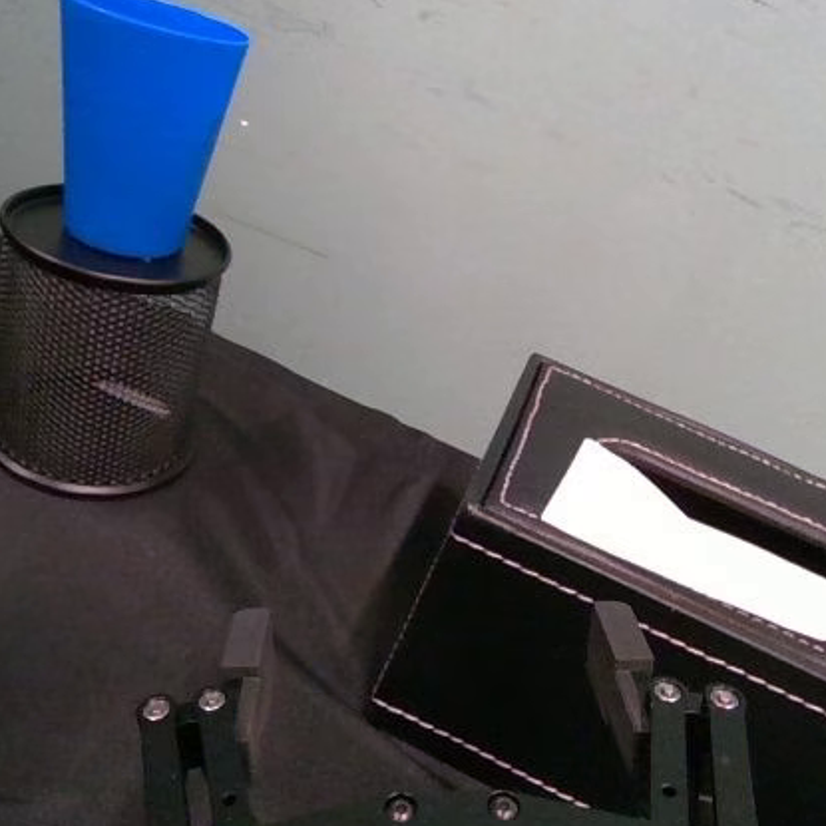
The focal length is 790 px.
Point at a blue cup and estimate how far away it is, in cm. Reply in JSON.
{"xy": [148, 64], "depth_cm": 24.3}
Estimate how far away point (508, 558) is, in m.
0.214
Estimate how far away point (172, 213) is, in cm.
28.0
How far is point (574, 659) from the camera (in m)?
0.222
